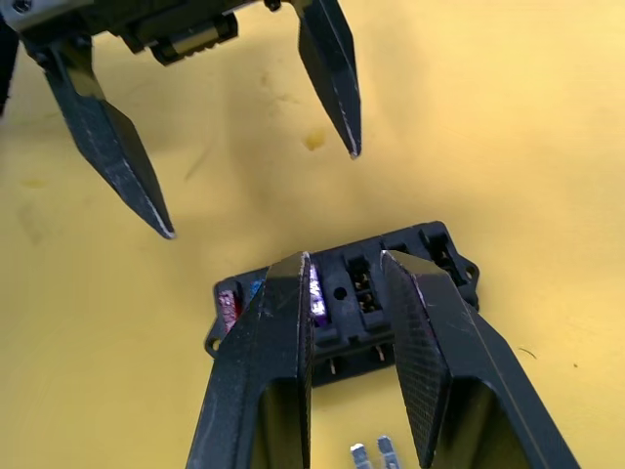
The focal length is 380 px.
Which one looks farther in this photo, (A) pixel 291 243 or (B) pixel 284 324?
(A) pixel 291 243

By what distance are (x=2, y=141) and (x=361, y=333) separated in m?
0.230

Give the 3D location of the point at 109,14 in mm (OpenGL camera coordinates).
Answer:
(-69, 73, -128)

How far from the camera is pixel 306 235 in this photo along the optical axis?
17.5 cm

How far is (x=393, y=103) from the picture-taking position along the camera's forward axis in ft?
0.676

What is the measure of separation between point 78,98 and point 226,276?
0.086 meters

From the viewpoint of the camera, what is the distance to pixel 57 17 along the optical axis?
0.391ft

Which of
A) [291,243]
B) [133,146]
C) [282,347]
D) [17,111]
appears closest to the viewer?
[282,347]

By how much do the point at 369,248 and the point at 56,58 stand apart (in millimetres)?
125

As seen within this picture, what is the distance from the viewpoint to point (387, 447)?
0.135 meters

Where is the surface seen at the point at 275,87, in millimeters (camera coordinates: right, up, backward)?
(-21, 80, -215)

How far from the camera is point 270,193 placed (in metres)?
0.186

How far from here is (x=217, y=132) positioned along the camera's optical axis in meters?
0.205

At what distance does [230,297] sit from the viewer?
14.1 centimetres

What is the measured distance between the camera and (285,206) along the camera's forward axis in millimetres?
183

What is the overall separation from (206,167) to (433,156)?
0.375 ft

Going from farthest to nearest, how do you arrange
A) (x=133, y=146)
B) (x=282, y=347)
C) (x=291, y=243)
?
1. (x=291, y=243)
2. (x=133, y=146)
3. (x=282, y=347)

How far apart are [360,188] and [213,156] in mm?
78

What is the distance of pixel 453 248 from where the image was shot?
0.144 meters

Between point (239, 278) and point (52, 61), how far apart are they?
0.097m

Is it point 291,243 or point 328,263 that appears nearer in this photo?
point 328,263

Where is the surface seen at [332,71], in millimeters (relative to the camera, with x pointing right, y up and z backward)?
(7, 57, -139)

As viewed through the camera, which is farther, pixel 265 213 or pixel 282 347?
pixel 265 213
